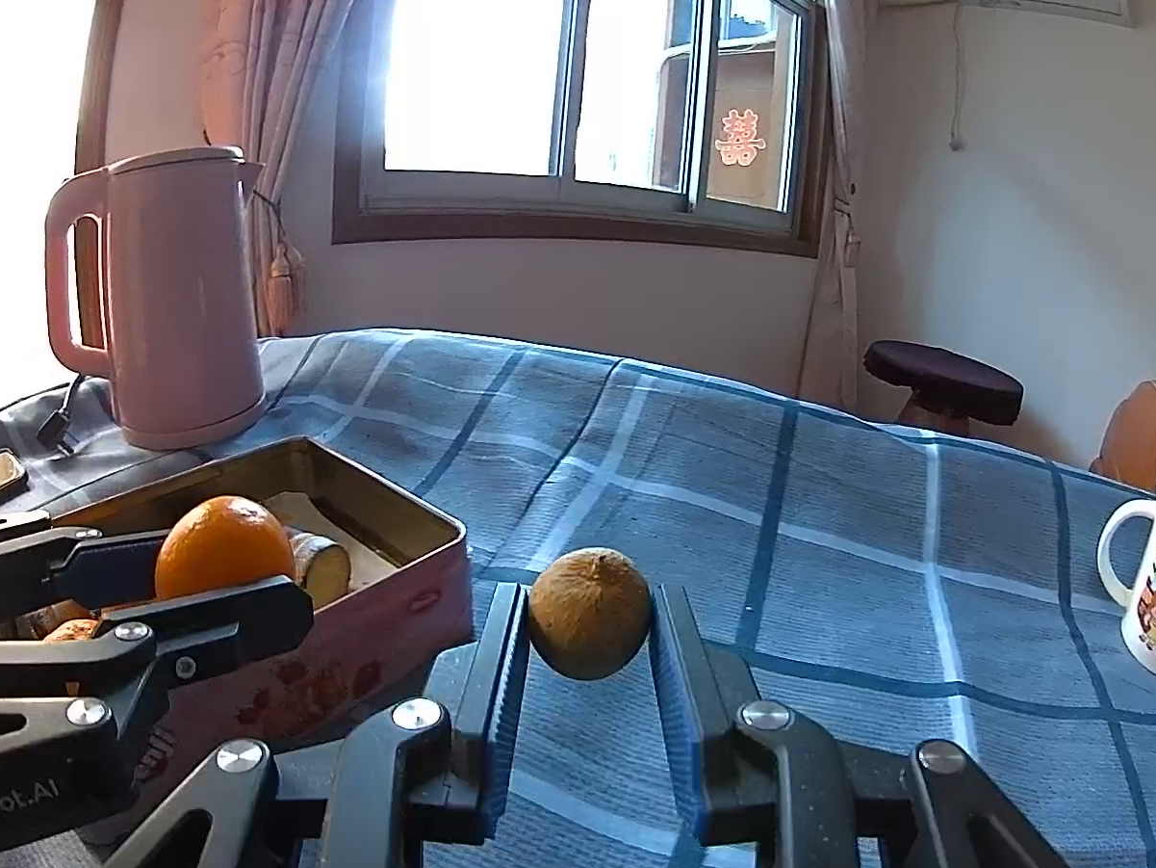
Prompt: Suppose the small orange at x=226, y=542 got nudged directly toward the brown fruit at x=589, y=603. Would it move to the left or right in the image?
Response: Right

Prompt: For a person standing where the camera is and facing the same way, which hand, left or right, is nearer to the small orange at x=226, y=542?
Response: Left

